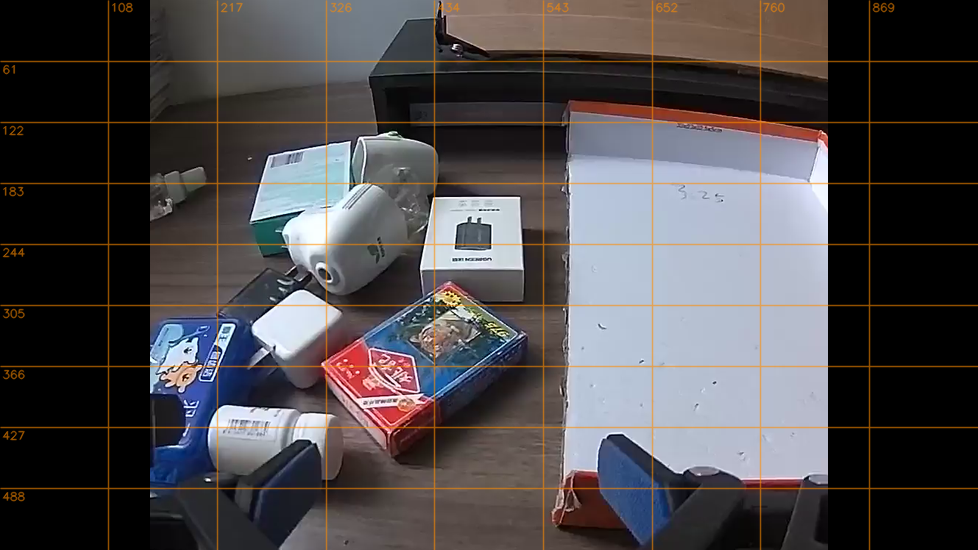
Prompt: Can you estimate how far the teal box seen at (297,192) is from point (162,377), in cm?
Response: 17.3 centimeters

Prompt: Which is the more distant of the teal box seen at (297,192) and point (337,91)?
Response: Point (337,91)

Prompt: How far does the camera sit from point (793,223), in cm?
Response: 37.7 centimeters

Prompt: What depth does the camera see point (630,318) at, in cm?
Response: 30.5 centimeters

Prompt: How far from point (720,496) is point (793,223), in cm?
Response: 36.3 centimeters

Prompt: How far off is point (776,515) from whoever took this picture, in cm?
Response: 8.1 centimeters

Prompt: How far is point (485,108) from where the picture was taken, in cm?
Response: 48.5 centimeters

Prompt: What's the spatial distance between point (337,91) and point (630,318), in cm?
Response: 45.8 centimeters

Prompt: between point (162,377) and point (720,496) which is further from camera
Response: Point (162,377)

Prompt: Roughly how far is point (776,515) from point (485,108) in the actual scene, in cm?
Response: 45.1 centimeters

